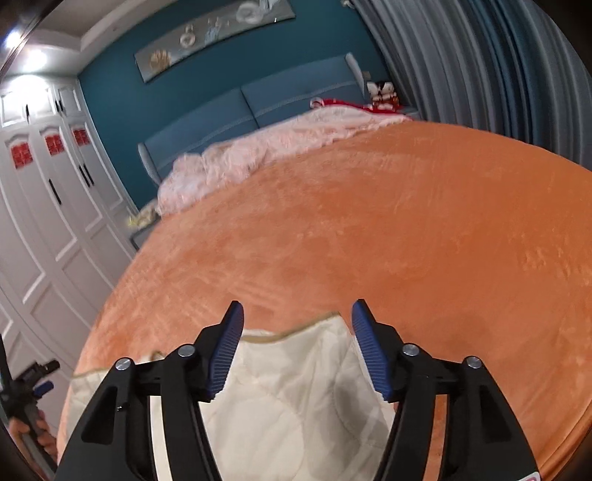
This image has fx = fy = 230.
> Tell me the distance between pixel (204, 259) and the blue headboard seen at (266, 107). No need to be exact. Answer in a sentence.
The distance separating pixel (204, 259) and the blue headboard seen at (266, 107) is roughly 5ft.
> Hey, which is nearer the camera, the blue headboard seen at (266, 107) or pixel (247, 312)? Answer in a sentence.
Comparing the blue headboard seen at (266, 107) and pixel (247, 312), the smaller distance from the camera belongs to pixel (247, 312).
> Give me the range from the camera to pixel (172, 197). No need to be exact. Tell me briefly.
Looking through the camera, pixel (172, 197) is about 4ft away.
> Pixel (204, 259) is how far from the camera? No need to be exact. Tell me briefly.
The depth of pixel (204, 259) is 2ft.
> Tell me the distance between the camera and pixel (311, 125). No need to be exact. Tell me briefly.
Pixel (311, 125) sits 4ft from the camera.
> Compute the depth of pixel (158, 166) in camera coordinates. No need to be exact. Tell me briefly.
The z-distance from the camera to pixel (158, 166) is 5ft.
